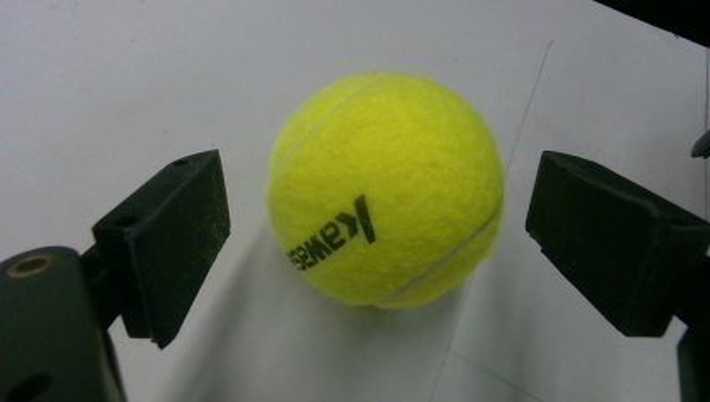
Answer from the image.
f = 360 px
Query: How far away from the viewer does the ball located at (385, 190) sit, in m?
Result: Its depth is about 0.076 m.
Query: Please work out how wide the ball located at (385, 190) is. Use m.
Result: It measures about 0.058 m.
